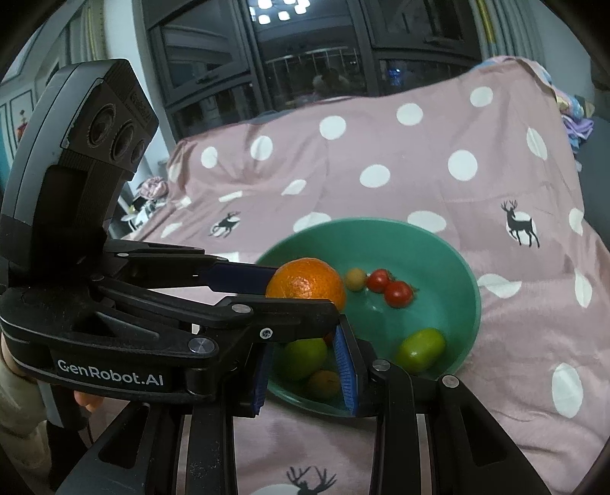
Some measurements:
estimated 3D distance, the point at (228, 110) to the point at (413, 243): 1371 millimeters
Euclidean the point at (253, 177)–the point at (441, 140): 505 millimeters
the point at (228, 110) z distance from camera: 1136 millimeters
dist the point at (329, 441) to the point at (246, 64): 1421 millimeters
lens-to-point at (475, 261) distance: 265 millimeters
